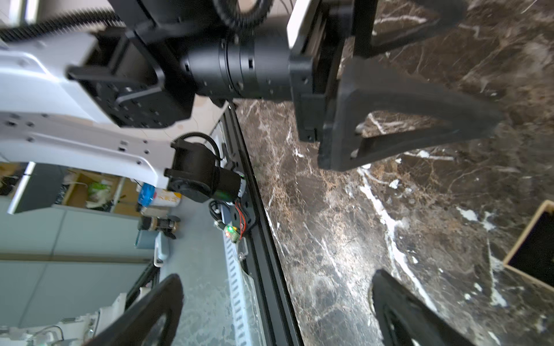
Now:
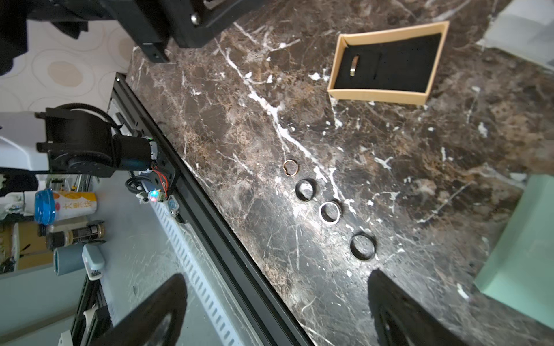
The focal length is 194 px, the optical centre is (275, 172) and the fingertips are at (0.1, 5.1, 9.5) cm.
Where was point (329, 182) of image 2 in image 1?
out of view
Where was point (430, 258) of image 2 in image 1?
out of view
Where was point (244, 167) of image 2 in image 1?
[331, 263]
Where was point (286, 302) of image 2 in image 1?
out of view
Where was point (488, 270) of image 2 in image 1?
out of view
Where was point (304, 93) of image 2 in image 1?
[444, 226]
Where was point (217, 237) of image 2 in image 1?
[277, 316]
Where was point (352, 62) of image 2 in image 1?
out of view
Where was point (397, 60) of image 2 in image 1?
out of view
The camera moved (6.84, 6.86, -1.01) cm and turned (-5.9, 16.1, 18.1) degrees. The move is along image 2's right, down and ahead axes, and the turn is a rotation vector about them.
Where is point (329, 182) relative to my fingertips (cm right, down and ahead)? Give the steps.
Match in image 1: out of view, so can't triangulate
Depth by eye ~ 20.3 cm
Right of the camera = (x - centre x) * depth / focal length = (329 - 275) * 20.3 / 194 = 5.7 cm
Down from the camera = (y - centre y) * depth / focal length = (182 - 172) * 20.3 / 194 = 1.0 cm
From the fingertips = (right, down, depth) - fingertips = (5.7, 1.0, 20.3) - (0.1, 5.1, 9.5) = (5.6, -4.1, 10.8) cm
If I closed now, would that point be between the fingertips? no
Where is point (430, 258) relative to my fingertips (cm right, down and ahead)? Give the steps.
Match in image 1: out of view, so can't triangulate
Depth by eye ~ 15.7 cm
Right of the camera ~ 12.5 cm
Down from the camera ~ 6.5 cm
From the fingertips = (right, down, depth) - fingertips = (12.5, 6.5, 15.7) - (0.1, 5.1, 9.5) = (12.4, 1.4, 6.2) cm
If I closed now, would that point be between the fingertips? no
